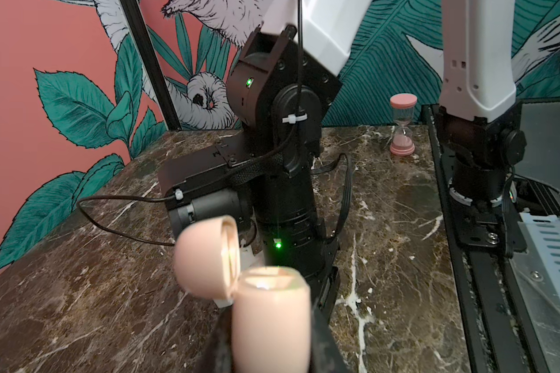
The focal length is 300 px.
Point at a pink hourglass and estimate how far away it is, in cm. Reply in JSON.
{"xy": [403, 102], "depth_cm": 52.4}
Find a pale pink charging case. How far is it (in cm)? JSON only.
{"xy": [270, 291], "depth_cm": 7.2}
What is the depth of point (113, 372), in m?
0.343
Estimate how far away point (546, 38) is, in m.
0.572
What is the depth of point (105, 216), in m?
0.601
